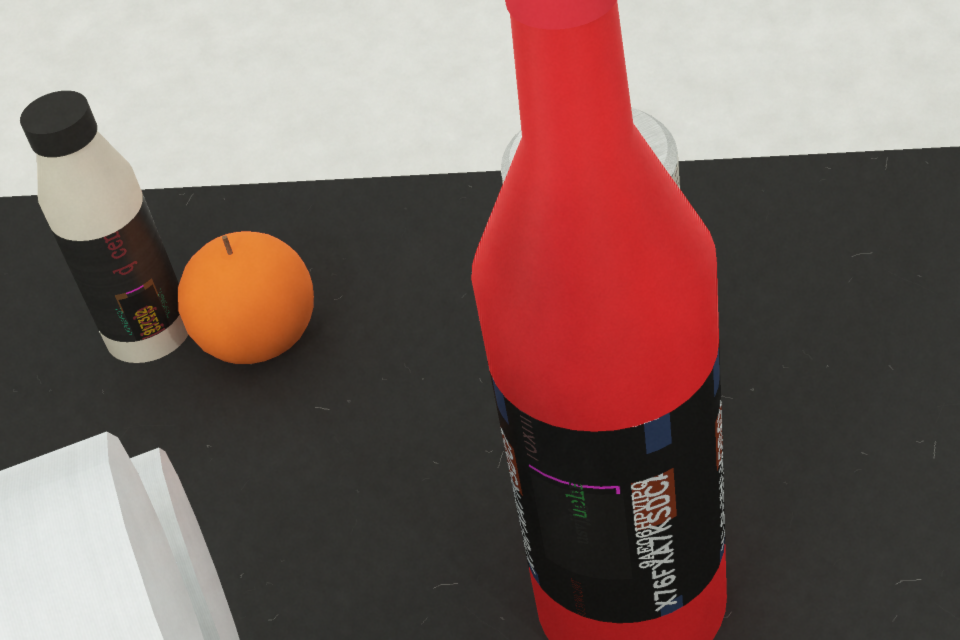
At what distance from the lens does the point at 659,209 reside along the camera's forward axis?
16.63 inches

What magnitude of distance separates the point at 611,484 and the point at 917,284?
27.3 centimetres

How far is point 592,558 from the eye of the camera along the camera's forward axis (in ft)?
1.661

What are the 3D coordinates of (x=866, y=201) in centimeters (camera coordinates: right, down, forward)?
(19.1, -5.9, 72.6)

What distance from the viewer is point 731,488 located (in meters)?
0.617

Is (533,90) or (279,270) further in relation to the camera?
(279,270)

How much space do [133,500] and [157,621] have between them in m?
0.040

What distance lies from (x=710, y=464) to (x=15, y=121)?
5.753 feet

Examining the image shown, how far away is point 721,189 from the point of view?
2.448ft

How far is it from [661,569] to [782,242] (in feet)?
0.825

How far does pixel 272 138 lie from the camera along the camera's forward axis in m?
1.949

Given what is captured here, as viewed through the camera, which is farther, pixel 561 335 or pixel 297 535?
pixel 297 535

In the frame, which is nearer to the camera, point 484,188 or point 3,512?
point 3,512

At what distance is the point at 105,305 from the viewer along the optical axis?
2.262ft

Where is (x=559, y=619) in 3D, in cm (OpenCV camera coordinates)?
(3.0, 11.3, 55.2)

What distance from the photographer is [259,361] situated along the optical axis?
690 mm

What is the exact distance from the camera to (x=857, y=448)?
2.043 feet
